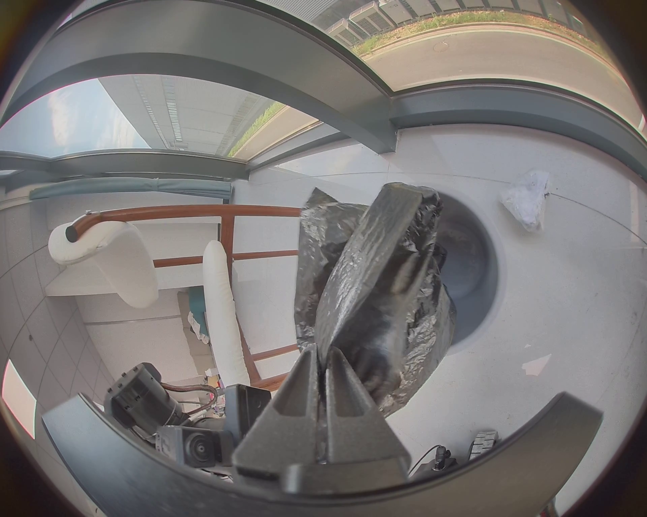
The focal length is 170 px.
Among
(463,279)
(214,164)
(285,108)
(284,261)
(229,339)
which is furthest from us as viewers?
(214,164)

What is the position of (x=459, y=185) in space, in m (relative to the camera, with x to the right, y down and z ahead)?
(0.313, -0.164, 0.315)

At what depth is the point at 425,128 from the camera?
0.35 m

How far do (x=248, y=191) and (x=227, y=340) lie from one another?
5.037 feet

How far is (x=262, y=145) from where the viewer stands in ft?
3.08

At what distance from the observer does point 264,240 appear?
1201 millimetres

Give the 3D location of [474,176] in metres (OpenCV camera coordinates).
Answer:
(0.337, -0.181, 0.286)

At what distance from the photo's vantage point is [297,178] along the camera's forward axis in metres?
0.83

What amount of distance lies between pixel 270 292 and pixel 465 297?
108.7 cm

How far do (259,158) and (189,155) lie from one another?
26.06 inches

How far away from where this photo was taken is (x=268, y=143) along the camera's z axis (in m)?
0.90

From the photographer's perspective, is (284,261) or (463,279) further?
(284,261)

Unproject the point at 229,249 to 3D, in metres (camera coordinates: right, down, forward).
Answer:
(-0.217, -0.019, 0.380)

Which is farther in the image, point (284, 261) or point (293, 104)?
point (284, 261)

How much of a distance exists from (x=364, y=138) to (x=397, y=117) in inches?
4.35

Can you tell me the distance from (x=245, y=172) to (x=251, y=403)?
5.672 feet

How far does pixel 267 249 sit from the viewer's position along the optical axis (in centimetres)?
115.7

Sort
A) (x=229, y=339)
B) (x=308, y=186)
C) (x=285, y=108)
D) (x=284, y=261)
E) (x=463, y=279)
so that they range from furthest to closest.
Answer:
(x=284, y=261), (x=308, y=186), (x=285, y=108), (x=463, y=279), (x=229, y=339)

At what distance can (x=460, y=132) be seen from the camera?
28.8cm

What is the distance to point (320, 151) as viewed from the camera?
672 mm

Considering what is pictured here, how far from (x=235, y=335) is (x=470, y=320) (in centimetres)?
48.1

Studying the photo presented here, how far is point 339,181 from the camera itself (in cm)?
60.7

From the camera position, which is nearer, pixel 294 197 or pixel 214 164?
pixel 294 197
